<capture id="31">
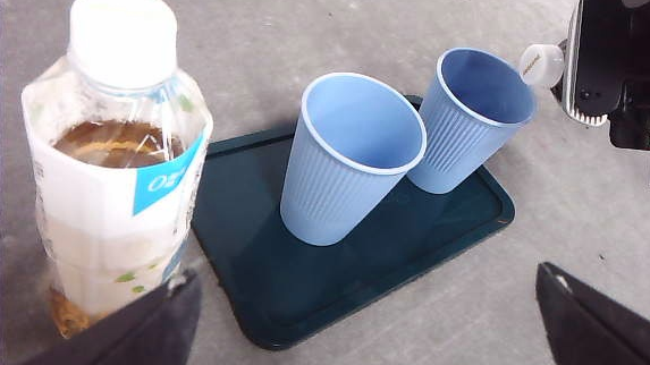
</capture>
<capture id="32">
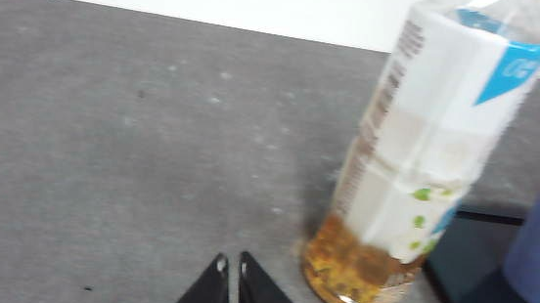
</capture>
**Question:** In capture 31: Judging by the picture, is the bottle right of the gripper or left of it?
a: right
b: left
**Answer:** b

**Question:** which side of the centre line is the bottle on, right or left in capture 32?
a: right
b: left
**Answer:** a

